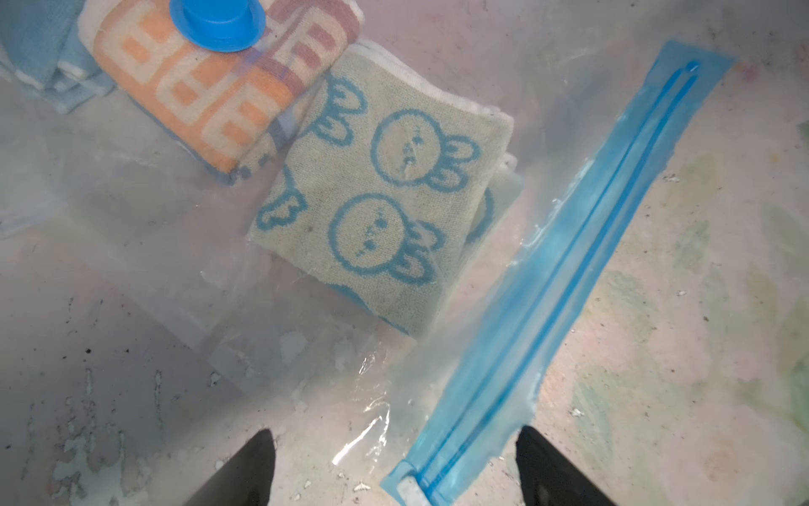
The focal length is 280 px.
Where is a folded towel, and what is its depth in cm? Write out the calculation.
Location: (380, 192)
Opposite edges: (331, 285), (448, 92)
Size in the image = √((448 - 331)² + (285 - 92)²) = 226 px
True size ≈ 15.2 cm
Distance = focal length · true size / size in the image = 280 · 15.2 / 226 = 18.8 cm
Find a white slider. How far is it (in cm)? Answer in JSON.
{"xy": [411, 488], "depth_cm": 18.2}
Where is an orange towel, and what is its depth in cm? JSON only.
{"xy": [196, 100], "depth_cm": 18.0}
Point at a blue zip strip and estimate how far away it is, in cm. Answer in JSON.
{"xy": [569, 262], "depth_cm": 19.7}
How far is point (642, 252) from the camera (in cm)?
20.0
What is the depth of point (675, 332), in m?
0.196
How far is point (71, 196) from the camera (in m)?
0.194
